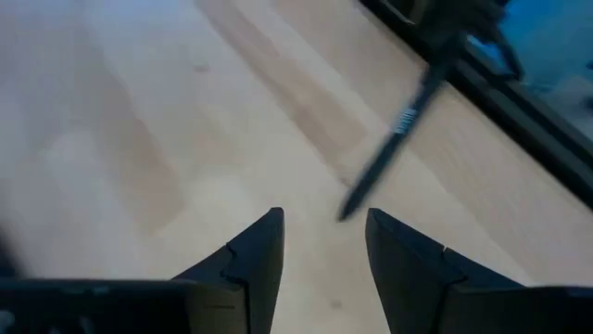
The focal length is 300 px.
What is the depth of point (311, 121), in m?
0.22
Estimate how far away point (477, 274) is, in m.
0.06
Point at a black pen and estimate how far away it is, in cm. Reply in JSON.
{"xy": [441, 66], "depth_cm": 19.9}
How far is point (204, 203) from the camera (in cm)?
22.3
